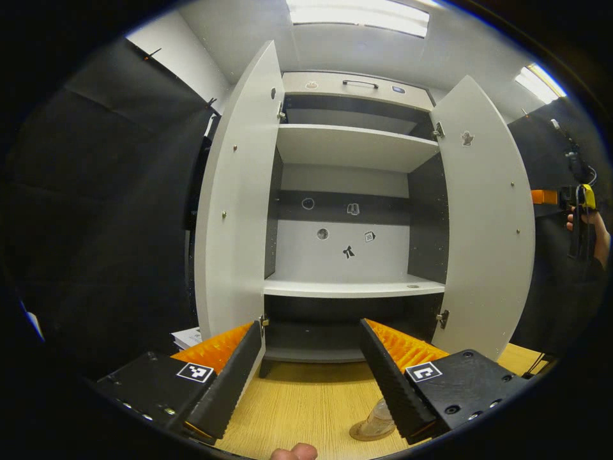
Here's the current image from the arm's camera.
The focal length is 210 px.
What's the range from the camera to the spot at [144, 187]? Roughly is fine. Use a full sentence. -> The estimated depth of the spot at [144, 187] from the camera is 63 centimetres.
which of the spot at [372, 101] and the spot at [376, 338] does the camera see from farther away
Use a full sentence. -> Ranking the spot at [372, 101] and the spot at [376, 338] by depth, the farther comes out as the spot at [372, 101].
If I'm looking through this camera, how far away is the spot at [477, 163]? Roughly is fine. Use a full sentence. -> The scene depth at the spot at [477, 163] is 31 centimetres.
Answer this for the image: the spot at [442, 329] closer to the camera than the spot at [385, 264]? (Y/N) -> Y
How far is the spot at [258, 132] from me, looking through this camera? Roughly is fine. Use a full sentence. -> The estimated depth of the spot at [258, 132] from the camera is 33 centimetres.
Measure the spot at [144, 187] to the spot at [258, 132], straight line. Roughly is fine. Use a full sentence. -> The distance separating the spot at [144, 187] and the spot at [258, 132] is roughly 66 centimetres.
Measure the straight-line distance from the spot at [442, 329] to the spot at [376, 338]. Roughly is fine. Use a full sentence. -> The estimated distance from the spot at [376, 338] to the spot at [442, 329] is 45 centimetres.
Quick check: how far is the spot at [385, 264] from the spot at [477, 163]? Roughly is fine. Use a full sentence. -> Taking depth into account, the spot at [385, 264] and the spot at [477, 163] are 50 centimetres apart.
